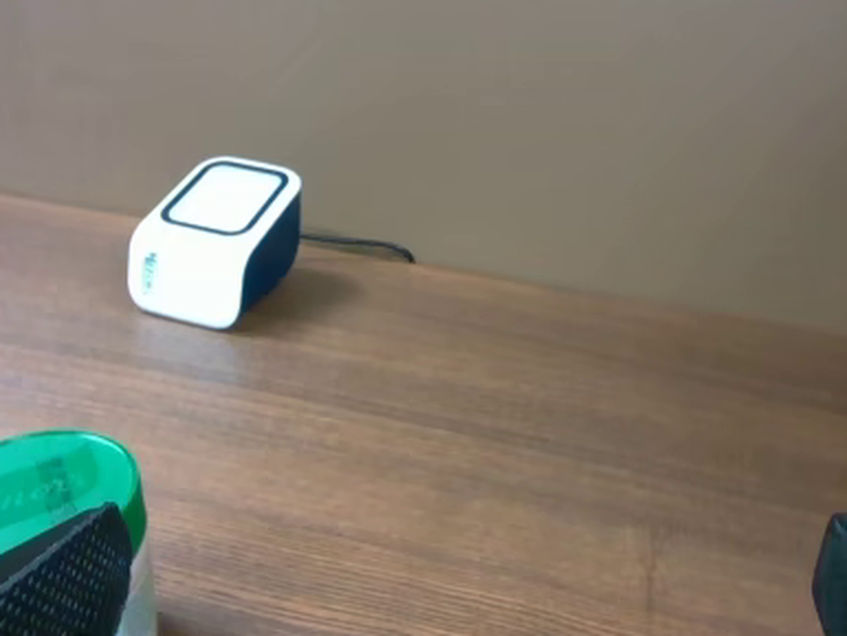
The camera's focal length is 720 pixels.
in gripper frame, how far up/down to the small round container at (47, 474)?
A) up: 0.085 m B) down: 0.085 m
B
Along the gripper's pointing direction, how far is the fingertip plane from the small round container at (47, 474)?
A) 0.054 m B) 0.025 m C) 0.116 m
C
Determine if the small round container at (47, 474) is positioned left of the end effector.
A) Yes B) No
A
